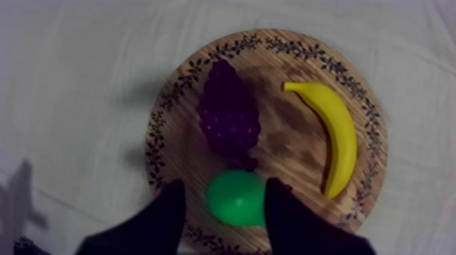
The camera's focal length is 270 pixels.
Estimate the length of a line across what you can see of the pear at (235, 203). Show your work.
Actual size ≈ 6.0 cm
Endpoints: (235, 169), (235, 226)
Apparent size = 226 - 169 = 57 px
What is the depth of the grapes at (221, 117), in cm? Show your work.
Actual size ≈ 6.1 cm
Endpoints: (200, 121), (257, 111)
Apparent size = √((257 - 200)² + (121 - 111)²) = 58 px
Depth = focal length × actual size / apparent size = 270 × 6.1 / 58 = 28.4 cm
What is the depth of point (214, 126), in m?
0.272
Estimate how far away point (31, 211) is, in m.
0.320
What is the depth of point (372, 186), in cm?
30.0
